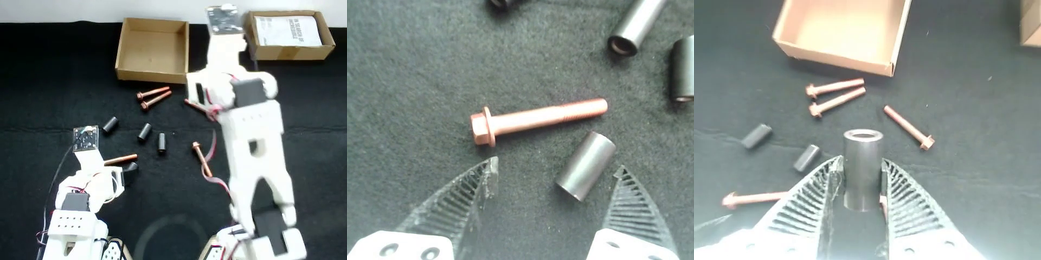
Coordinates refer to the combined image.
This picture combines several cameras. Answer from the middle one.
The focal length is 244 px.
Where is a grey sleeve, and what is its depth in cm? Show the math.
Pixel: (586, 165)
Endpoints: (567, 192), (605, 137)
Span in the image = √((605 − 567)² + (192 − 137)²) = 67 px
True span ≈ 3.9 cm
Distance from the camera = focal length × true span / span in the image = 244 × 3.9 / 67 = 14.2 cm
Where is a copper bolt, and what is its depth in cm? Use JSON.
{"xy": [537, 120], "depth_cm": 14.7}
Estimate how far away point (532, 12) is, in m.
0.17
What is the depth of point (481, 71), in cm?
16.1
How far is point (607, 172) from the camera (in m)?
0.15
